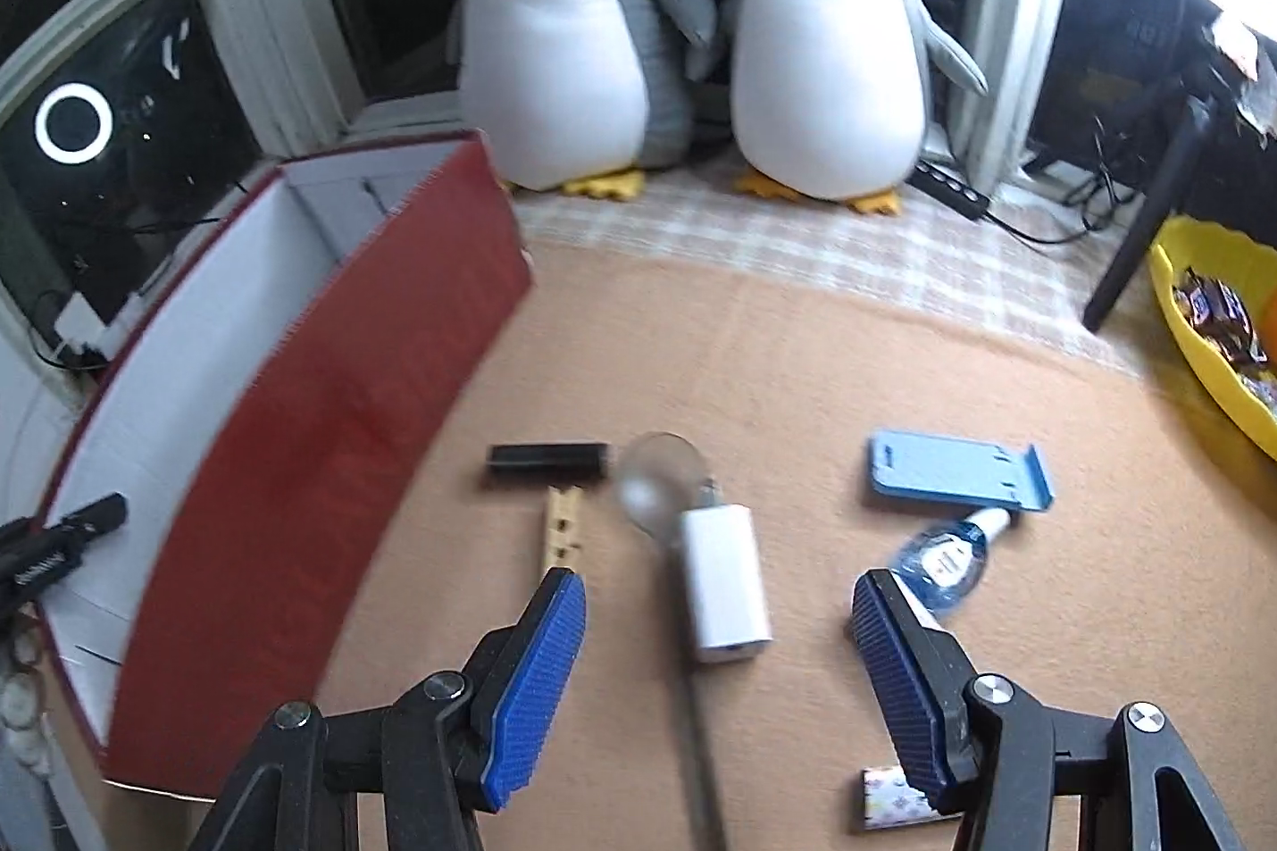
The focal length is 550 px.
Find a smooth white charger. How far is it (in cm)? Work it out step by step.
Pixel: (721, 579)
Endpoints: (687, 587), (760, 578)
Size in pixels = √((760 - 687)² + (587 - 578)²) = 74 px
Physical size ≈ 2.3 cm
Distance = focal length · physical size / size in pixels = 550 · 2.3 / 74 = 17.1 cm
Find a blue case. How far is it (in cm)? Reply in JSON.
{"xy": [920, 466], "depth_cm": 21.3}
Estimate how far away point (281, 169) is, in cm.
24.5
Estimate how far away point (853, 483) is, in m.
0.223
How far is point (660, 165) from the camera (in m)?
0.348
